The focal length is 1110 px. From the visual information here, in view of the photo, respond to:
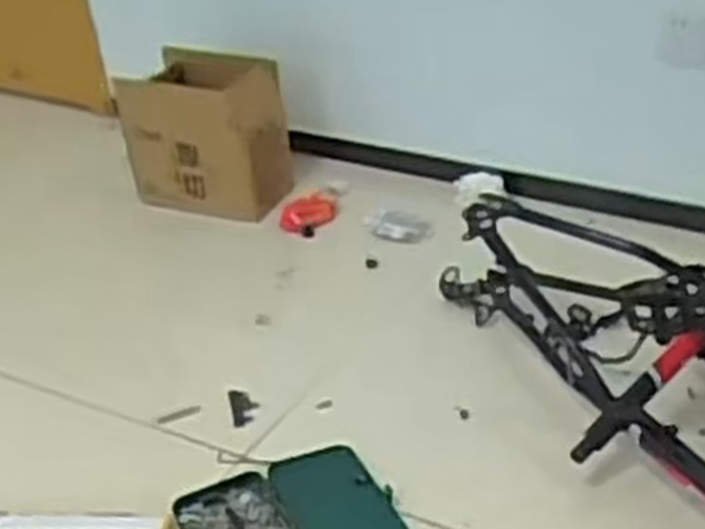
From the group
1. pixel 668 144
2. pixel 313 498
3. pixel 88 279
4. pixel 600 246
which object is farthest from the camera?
pixel 88 279

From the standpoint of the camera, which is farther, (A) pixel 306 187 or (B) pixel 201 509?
(A) pixel 306 187

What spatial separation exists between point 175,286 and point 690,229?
863 mm

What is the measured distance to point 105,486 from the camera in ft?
4.961

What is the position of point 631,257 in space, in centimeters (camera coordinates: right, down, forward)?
(39.4, -1.0, 154.0)

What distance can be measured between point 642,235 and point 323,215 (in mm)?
560

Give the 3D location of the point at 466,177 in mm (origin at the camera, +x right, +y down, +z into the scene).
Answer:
(207, -158, 2004)

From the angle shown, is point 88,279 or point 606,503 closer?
point 606,503

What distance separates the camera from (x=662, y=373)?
55.75 inches

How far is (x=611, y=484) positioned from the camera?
4.691 feet

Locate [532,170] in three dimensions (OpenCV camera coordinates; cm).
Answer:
(31.5, -16.4, 192.1)

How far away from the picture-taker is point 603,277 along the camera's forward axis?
159.5cm

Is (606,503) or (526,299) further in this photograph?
(526,299)

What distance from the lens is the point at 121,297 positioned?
1903mm

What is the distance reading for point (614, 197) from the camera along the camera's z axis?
1.815 meters

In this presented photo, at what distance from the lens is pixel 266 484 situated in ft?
4.609

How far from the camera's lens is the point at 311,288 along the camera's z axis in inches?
70.31

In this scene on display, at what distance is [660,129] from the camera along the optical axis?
1681mm

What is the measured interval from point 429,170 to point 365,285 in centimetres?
36.9

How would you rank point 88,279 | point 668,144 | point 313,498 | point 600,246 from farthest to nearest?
point 88,279 → point 668,144 → point 600,246 → point 313,498

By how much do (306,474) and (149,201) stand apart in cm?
75.0

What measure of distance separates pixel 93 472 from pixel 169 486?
107mm

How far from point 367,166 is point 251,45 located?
37.2 centimetres
